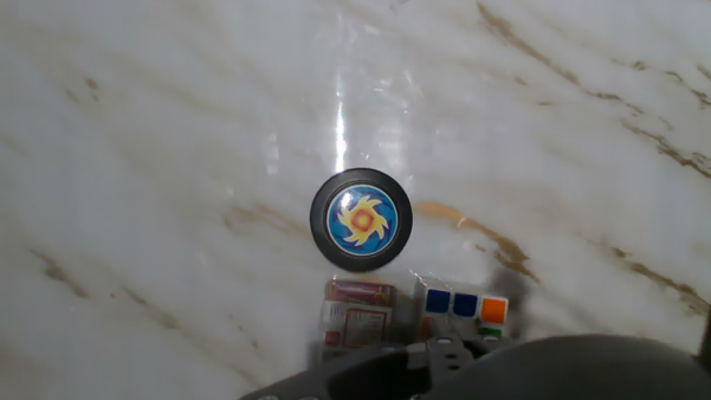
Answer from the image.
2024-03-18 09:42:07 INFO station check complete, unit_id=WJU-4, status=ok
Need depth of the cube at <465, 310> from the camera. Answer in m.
0.348
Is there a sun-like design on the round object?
Yes, there is.
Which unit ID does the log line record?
The log line records unit ID WJU-4.
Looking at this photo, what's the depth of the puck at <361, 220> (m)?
0.374
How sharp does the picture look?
It's a bit soft and grainy, though the main objects are still recognizable.
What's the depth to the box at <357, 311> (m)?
0.377
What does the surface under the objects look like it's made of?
Marble, or a marble-look material.
